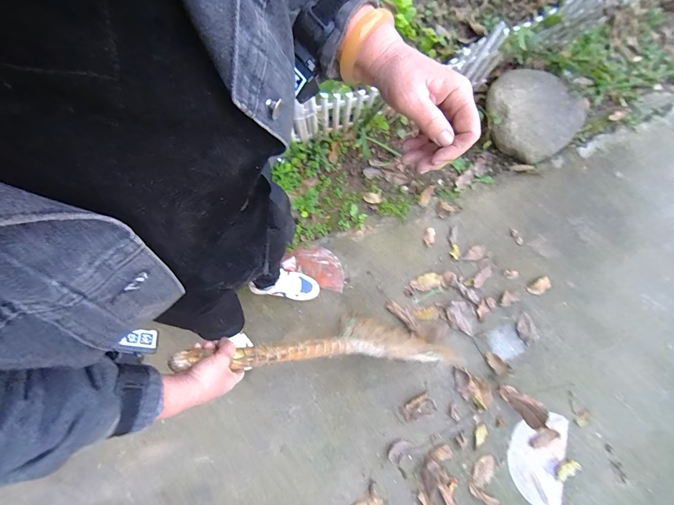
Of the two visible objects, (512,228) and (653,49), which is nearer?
(512,228)

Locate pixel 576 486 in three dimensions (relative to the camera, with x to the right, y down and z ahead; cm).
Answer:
(84.2, 82.1, 114.1)

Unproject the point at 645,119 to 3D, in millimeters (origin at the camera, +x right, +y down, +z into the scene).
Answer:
(1550, -666, 1629)

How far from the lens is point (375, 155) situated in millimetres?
1546

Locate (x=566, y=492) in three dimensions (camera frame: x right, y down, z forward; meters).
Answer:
(0.805, 0.842, 1.136)

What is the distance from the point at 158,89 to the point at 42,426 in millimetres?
312

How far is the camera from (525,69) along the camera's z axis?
1.59m

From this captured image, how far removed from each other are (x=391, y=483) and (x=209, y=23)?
1373mm

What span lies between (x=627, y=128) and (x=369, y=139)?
4.229ft

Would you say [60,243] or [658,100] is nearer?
[60,243]

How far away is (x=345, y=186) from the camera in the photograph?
4.908ft

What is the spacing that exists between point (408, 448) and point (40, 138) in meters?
1.34

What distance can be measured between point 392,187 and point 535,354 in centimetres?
89.8

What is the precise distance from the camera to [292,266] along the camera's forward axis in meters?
1.36

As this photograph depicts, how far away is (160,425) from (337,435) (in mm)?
674

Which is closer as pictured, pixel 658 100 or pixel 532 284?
pixel 532 284

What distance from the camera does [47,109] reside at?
0.439ft

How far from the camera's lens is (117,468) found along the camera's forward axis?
1194 millimetres

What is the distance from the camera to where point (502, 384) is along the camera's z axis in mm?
1205

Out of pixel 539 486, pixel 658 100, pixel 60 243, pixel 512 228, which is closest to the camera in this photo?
pixel 60 243

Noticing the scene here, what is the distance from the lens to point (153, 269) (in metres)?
0.20

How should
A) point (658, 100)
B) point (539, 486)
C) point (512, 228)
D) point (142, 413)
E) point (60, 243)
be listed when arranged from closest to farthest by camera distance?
point (60, 243), point (142, 413), point (539, 486), point (512, 228), point (658, 100)

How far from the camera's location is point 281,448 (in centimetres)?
118.5
